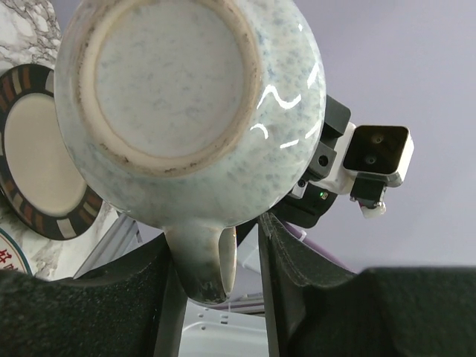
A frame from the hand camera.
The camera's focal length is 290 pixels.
Q1. how far is the white mug @ column 190, row 100 off the gripper centerline, left or right? I need it in centimetres.
A1. 0.6 cm left.

Q2. From where this photo was taken, how far away is the white mug @ column 190, row 100? I need it in centimetres.
A2. Roughly 7.7 cm.

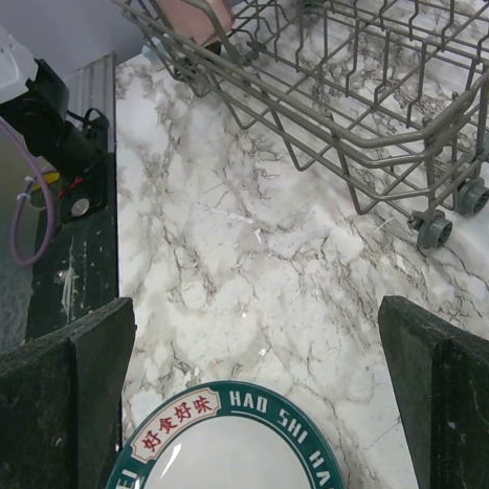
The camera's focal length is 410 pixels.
Q3. how far is the rack @ column 401, row 94 off the gripper centerline, left or right? I need it in centimetres.
A3. 15.8 cm right.

Q4. From where this photo was taken, how far away is the rack @ column 401, row 94? I need it in centimetres.
A4. Roughly 47.6 cm.

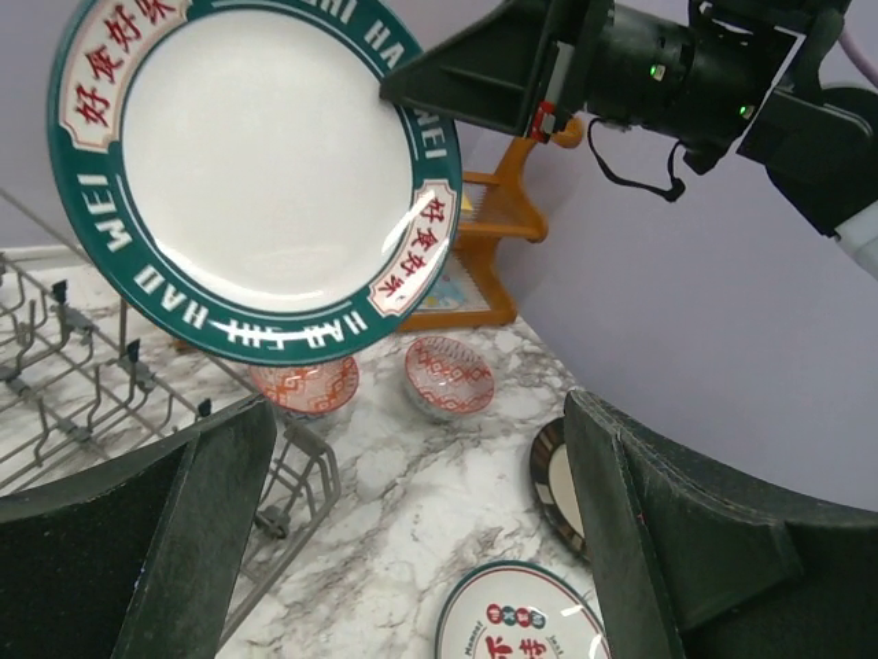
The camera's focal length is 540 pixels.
Q5. how far is the lettered plate @ column 269, row 209 off the gripper centerline, left or right? I need it in centimetres.
A5. 8.2 cm left.

Q6. From where this photo was taken, how far away is the lettered plate @ column 269, row 209? I need it in centimetres.
A6. Roughly 27.9 cm.

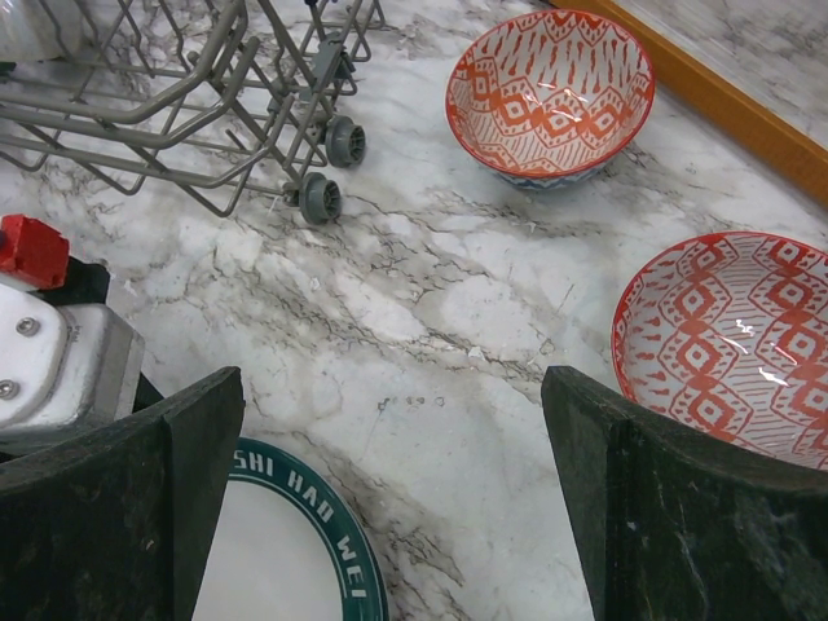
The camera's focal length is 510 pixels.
Q7. how far is the red-patterned bowl @ column 550, row 93 off the gripper centerline, left or right? I need it in centimetres.
A7. 10.1 cm right.

Q8. From where this photo was taken, how far away is the lettered plate @ column 291, row 555? I need it in centimetres.
A8. Roughly 29.3 cm.

